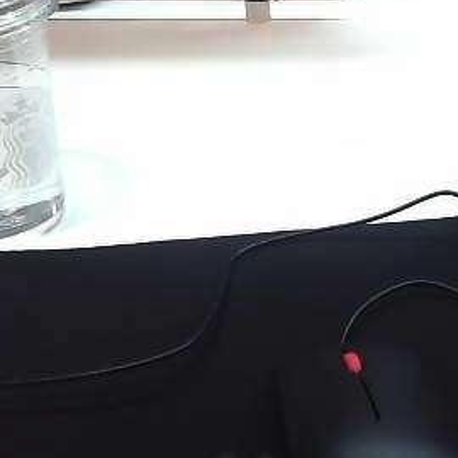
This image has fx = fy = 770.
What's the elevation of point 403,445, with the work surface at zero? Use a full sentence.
Relative to the work surface, the height of point 403,445 is 1.2 inches.
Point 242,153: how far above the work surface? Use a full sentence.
Measured up from the work surface, point 242,153 is at 0.0 inches.
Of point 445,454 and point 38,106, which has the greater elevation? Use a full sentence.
Of point 445,454 and point 38,106, point 38,106 is higher.
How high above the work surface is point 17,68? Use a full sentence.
Point 17,68 is 3.8 inches above the work surface.
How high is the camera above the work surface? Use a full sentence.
The camera is 9.0 inches above the work surface.
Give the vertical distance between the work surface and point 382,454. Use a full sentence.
Point 382,454 is 1.2 inches above the work surface.
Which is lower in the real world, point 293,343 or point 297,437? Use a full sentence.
The one that's lower is point 293,343.
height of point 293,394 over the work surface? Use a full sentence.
Measured up from the work surface, point 293,394 is at 0.9 inches.
